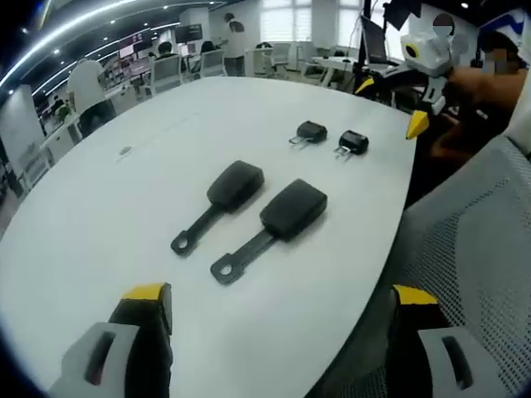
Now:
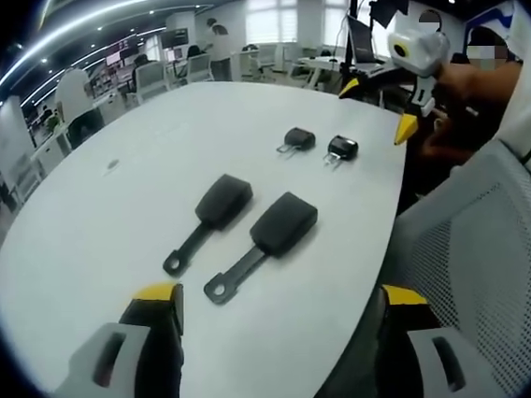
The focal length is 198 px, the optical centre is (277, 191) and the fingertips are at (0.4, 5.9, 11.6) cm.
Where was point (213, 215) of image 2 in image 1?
[224, 198]
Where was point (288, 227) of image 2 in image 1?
[298, 213]
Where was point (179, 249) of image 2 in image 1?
[188, 230]
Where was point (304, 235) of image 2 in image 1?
[313, 221]
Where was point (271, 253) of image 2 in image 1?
[280, 237]
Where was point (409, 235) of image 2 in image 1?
[417, 229]
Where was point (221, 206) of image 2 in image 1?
[232, 190]
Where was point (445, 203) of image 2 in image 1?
[453, 197]
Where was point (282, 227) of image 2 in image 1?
[292, 212]
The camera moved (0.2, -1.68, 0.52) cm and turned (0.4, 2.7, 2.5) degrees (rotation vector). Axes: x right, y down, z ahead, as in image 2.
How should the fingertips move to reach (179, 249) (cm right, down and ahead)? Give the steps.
Same point in image 1: (188, 230)
Lens distortion: too large to triangulate
Estimated depth ≈ 21.4 cm
Right of the camera ≈ -12.2 cm
Down from the camera ≈ 7.2 cm
Offset = (right, down, depth) - fingertips = (-12.2, 7.2, 21.4) - (0.4, 5.9, 11.6) = (-12.6, 1.3, 9.8) cm
Is that point where the fingertips would close? no
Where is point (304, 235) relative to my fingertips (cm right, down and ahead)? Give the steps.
Same point in image 1: (313, 221)
Lens distortion: too large to triangulate
Estimated depth ≈ 23.8 cm
Right of the camera ≈ 3.2 cm
Down from the camera ≈ 5.5 cm
Offset = (right, down, depth) - fingertips = (3.2, 5.5, 23.8) - (0.4, 5.9, 11.6) = (2.8, -0.4, 12.2) cm
Is that point where the fingertips would close? no
